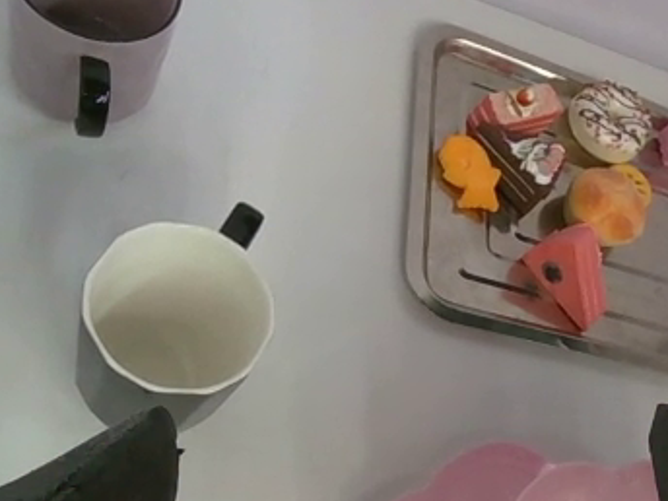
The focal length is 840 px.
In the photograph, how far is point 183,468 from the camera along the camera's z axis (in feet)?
1.501

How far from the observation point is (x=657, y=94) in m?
0.750

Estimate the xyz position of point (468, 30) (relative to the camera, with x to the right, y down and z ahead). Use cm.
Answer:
(11.1, -17.8, 68.9)

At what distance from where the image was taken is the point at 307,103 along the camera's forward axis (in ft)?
1.978

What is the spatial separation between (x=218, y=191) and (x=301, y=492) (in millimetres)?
197

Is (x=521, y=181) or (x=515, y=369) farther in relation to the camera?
(x=521, y=181)

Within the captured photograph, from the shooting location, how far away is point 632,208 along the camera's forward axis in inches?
24.40

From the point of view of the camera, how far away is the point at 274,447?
0.480m

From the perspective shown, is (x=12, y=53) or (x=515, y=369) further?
(x=515, y=369)

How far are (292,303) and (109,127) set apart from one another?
15.7cm

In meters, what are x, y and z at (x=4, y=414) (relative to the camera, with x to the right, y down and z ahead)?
(-0.167, 0.085, 0.441)

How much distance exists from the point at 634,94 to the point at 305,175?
1.007ft

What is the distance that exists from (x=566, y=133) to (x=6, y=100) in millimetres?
413

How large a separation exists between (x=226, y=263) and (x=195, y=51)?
0.234 m

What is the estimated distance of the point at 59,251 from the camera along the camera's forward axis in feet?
1.615

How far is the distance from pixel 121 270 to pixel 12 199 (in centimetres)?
12.7

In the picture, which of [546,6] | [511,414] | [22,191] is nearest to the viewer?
[22,191]

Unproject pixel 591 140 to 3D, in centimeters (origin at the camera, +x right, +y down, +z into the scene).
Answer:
(20.8, -8.8, 66.4)

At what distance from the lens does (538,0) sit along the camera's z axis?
0.719 metres

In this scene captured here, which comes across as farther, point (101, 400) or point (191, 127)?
point (191, 127)

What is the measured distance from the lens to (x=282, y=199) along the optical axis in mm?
559

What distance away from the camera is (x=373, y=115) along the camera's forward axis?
2.035 feet

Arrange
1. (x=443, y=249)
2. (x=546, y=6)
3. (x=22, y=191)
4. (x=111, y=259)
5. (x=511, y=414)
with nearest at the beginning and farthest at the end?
(x=111, y=259)
(x=22, y=191)
(x=511, y=414)
(x=443, y=249)
(x=546, y=6)
